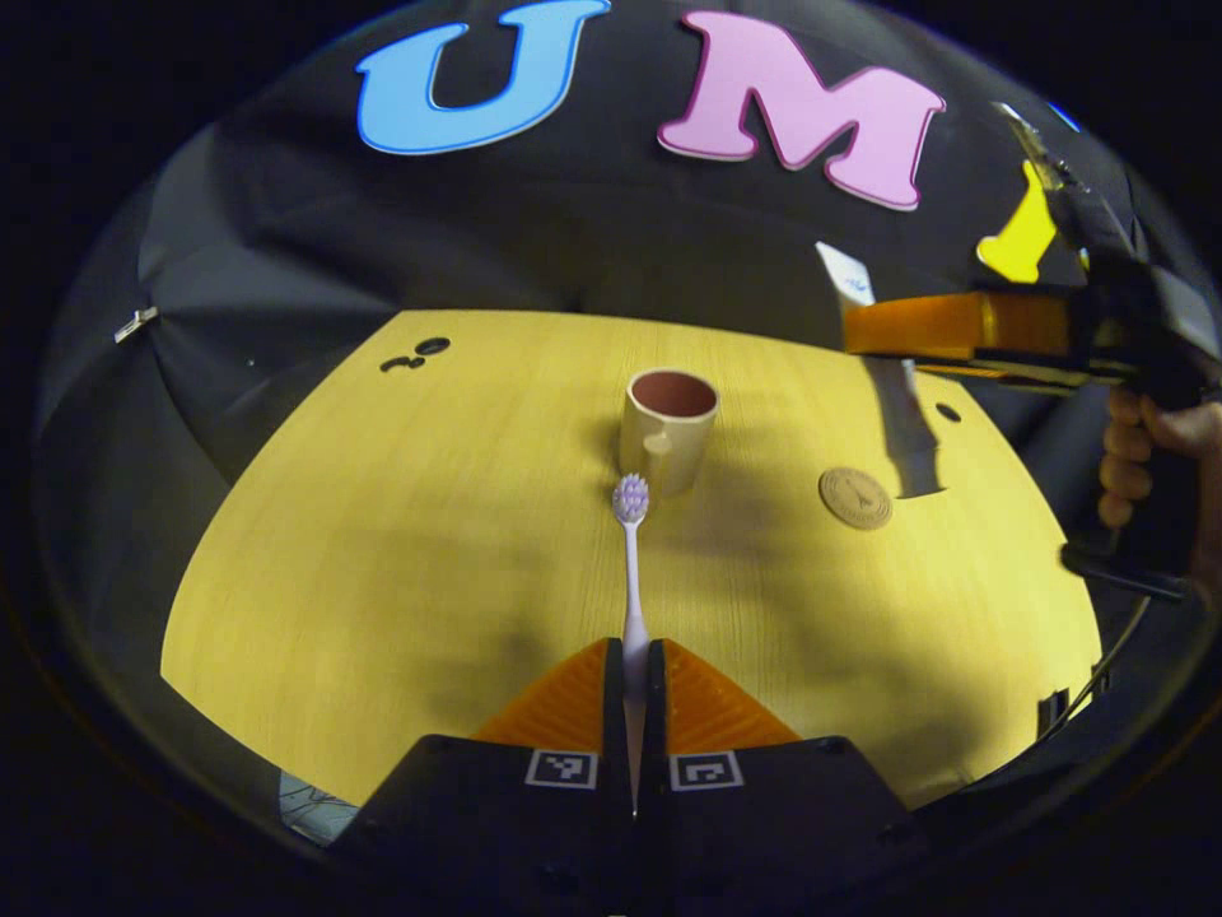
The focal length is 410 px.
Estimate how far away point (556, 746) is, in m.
0.066
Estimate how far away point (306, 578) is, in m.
0.252
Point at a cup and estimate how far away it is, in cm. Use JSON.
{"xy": [672, 403], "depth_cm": 37.0}
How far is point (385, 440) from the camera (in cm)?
38.3
